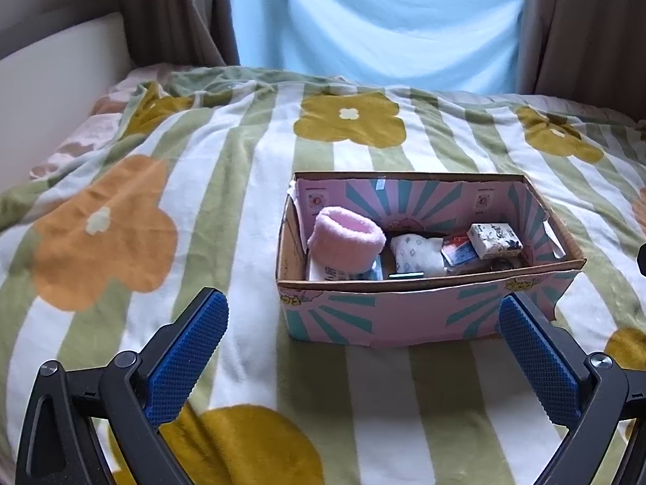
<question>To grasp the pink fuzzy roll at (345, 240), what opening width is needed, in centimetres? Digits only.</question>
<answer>7.3</answer>
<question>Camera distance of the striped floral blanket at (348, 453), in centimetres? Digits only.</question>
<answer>23.3</answer>
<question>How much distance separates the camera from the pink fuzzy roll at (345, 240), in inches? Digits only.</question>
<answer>12.9</answer>
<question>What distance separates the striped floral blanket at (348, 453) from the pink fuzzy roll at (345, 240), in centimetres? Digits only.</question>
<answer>21.7</answer>
